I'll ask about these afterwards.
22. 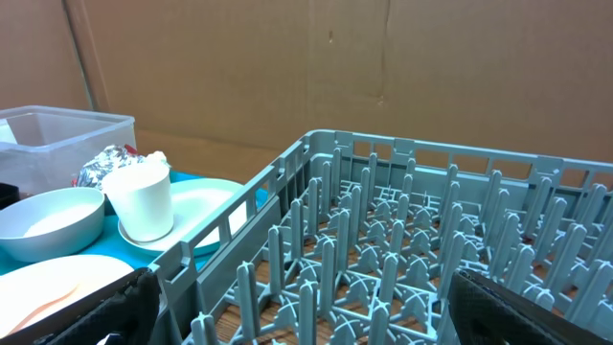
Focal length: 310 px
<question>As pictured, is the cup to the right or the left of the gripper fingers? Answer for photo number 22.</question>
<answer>Left</answer>
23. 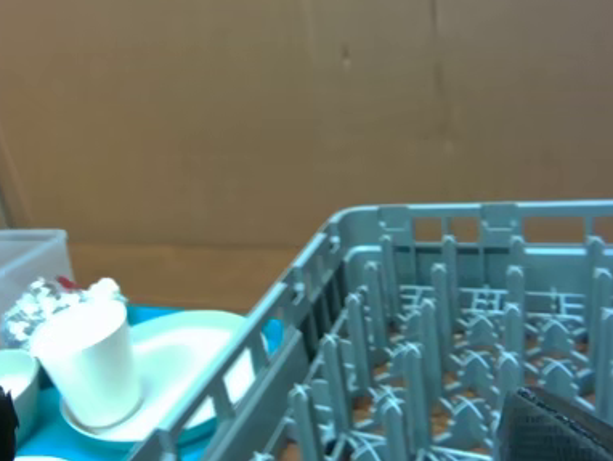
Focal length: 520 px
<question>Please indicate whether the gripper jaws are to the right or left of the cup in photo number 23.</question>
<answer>Right</answer>
